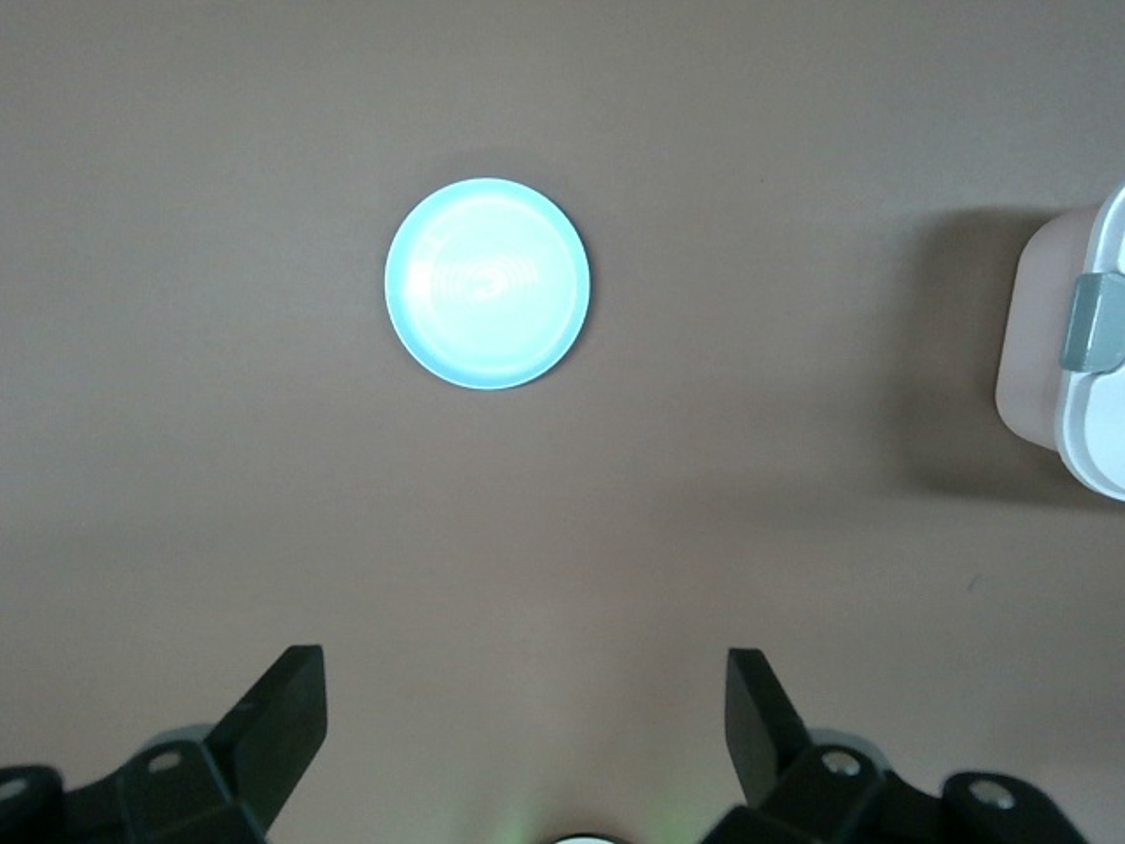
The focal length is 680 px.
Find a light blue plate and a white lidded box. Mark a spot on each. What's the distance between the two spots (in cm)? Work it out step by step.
Light blue plate: at (487, 283), depth ≈ 61.9 cm
White lidded box: at (1073, 354), depth ≈ 45.5 cm
Difference in the image plane ≈ 42.1 cm
Depth difference = 61.9 - 45.5 = 16.4 cm
Straight-line distance = √(difference in the image plane² + depth difference²) = √(42.1² + 16.4²) = 45.2 cm
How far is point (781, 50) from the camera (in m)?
0.576
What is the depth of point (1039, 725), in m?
0.653
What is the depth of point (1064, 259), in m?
0.499
